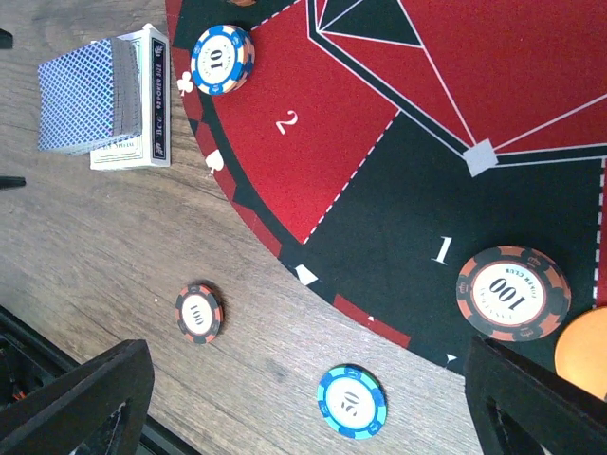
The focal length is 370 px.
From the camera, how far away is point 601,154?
14.7 centimetres

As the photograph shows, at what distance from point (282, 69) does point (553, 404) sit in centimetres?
20.1

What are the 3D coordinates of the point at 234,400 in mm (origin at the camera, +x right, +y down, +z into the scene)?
(-44, 115, 243)

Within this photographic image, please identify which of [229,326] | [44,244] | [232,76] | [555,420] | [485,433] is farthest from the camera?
[44,244]

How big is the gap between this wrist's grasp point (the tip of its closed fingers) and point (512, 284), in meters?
0.10

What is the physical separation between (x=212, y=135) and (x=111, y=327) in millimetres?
182

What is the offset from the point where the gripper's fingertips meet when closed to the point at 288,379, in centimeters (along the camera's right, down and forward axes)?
(-0.9, 5.8, 12.8)

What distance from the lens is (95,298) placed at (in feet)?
1.01

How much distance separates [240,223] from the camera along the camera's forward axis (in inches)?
9.24

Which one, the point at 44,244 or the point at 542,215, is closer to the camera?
the point at 542,215

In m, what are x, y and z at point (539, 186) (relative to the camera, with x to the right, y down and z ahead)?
(0.102, -0.018, 0.158)

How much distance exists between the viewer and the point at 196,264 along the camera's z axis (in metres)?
0.25

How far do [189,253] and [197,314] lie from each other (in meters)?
0.04

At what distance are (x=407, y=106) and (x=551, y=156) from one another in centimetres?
6.7

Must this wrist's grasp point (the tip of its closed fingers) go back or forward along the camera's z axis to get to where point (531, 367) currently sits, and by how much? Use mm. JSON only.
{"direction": "back", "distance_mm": 22}

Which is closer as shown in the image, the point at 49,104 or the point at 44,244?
the point at 49,104

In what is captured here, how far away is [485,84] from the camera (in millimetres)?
166

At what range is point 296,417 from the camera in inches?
8.73

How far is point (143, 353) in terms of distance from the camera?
9.1 cm

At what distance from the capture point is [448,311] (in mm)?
177

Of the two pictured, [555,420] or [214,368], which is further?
[214,368]

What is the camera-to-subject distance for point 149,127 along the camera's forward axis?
0.24 m

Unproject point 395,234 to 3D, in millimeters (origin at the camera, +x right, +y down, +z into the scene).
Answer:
(47, 4, 187)

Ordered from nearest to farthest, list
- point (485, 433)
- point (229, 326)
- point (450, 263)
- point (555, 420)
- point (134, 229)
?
point (555, 420) → point (485, 433) → point (450, 263) → point (229, 326) → point (134, 229)

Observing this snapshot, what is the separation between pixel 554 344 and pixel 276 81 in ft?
0.63

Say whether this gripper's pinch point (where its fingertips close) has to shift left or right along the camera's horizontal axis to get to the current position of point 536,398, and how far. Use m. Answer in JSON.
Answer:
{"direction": "right", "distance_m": 0.041}
